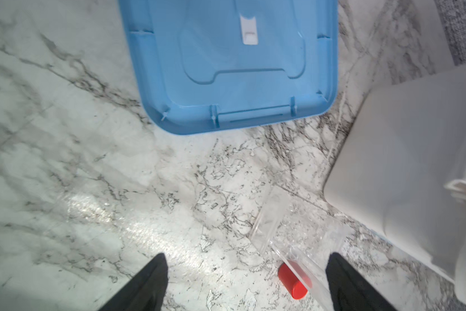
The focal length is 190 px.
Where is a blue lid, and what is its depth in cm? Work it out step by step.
Pixel: (233, 49)
Opposite edges: (131, 58), (336, 58)
Size in the image = 336 - 131 = 205 px
Real size ~ 24.5 cm
Depth = focal length * real size / size in the image = 190 * 24.5 / 205 = 22.7 cm
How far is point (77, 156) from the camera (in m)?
0.17
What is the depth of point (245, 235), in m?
0.26
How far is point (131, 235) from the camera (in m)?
0.20
